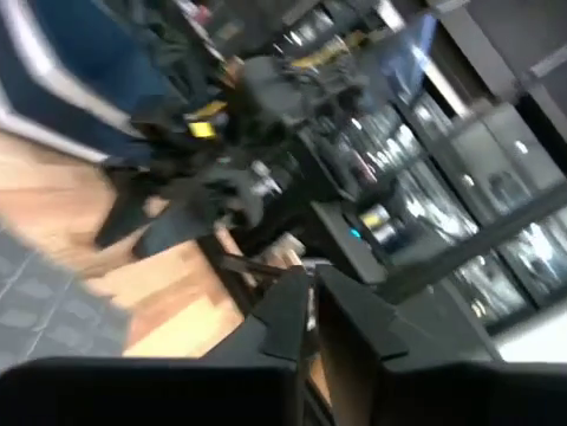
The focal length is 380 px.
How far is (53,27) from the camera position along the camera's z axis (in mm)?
562

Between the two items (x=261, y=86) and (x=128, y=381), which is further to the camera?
(x=261, y=86)

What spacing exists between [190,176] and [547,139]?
8.209 ft

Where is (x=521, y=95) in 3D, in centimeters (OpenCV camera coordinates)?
(135.8, -67.1, 223.7)

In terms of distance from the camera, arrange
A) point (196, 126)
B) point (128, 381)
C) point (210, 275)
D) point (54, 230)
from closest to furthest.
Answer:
point (128, 381)
point (196, 126)
point (54, 230)
point (210, 275)

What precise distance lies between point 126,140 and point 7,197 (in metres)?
0.19

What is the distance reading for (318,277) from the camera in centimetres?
9.9

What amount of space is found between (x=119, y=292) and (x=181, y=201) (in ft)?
0.72

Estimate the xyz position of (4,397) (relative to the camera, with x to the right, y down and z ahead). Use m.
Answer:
(-0.027, 0.018, 0.035)

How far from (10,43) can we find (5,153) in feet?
0.42

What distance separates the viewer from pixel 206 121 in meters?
0.37

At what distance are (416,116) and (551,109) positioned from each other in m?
0.73

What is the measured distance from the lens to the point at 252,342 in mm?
63

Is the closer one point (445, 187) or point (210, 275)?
point (210, 275)

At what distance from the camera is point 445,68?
2.28 meters

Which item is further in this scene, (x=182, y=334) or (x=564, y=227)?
(x=564, y=227)

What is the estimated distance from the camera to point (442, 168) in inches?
92.19

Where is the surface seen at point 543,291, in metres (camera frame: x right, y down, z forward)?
(1.544, 0.468, 2.315)

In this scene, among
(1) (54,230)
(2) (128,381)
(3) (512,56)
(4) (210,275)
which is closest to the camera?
(2) (128,381)

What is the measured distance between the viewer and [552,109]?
7.266 feet

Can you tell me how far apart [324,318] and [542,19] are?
2.75 m

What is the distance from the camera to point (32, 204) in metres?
0.44

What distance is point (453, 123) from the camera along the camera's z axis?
7.572 feet
